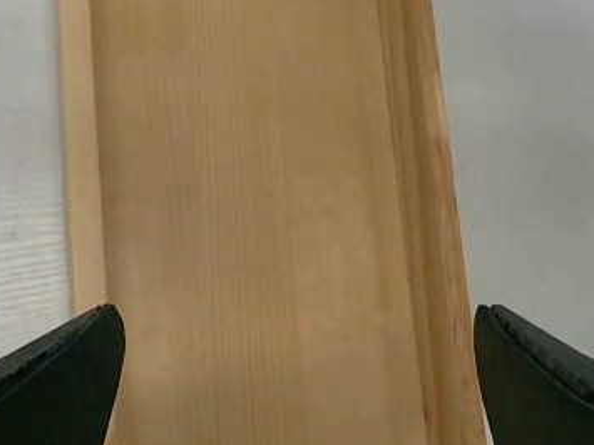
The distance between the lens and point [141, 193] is 0.404 m.
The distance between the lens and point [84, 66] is 0.359 m.
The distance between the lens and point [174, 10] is 0.432 m.
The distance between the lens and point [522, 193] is 0.511 m.
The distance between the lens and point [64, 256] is 0.385 m.
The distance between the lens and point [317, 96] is 0.458 m.
